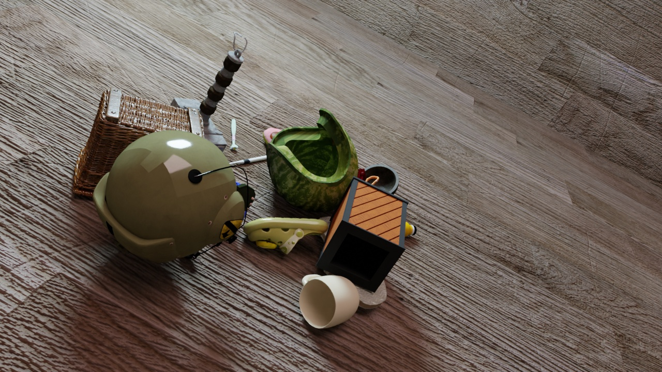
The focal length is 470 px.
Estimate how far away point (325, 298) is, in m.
0.911
